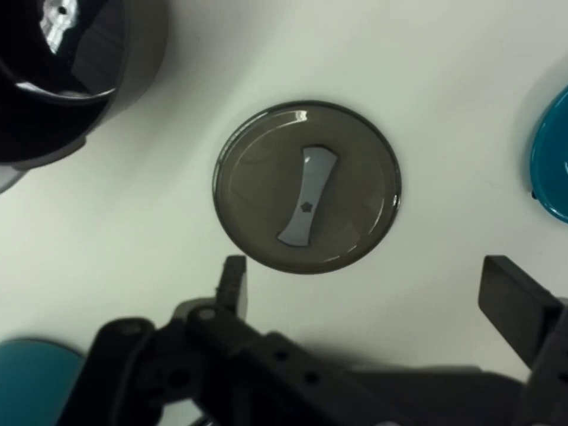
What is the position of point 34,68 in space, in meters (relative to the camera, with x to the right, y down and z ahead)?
(-0.132, -0.076, 0.228)

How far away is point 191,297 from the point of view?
300mm

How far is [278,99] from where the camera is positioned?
23.9 cm

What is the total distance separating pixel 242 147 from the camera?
24.9 cm

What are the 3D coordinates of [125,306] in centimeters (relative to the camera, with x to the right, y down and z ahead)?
(-11.3, 6.7, 30.6)

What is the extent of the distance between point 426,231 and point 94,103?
20.8 centimetres

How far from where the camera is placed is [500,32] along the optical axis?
221mm

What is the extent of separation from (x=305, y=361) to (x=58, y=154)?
12.6cm

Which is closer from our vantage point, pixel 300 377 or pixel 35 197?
pixel 300 377

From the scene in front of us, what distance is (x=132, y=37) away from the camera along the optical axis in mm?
146

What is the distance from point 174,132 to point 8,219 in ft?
0.419

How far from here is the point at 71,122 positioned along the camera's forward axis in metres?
0.217

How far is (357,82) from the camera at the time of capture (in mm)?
233

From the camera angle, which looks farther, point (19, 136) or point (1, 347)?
point (1, 347)

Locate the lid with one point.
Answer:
(306,187)

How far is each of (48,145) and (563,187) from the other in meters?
0.266

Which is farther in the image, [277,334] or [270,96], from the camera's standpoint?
[270,96]

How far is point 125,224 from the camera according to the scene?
27.6cm
